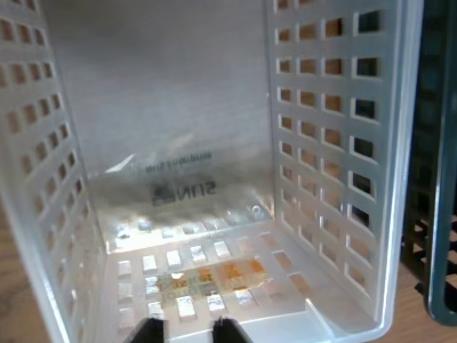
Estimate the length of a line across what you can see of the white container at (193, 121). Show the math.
Physical size: about 12.1 cm
Edge pixels: (0, 196), (403, 196)
Size in pixels = 403 - 0 = 403 px
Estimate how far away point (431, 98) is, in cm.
12.7
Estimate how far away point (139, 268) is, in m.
0.19
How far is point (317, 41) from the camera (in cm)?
14.2
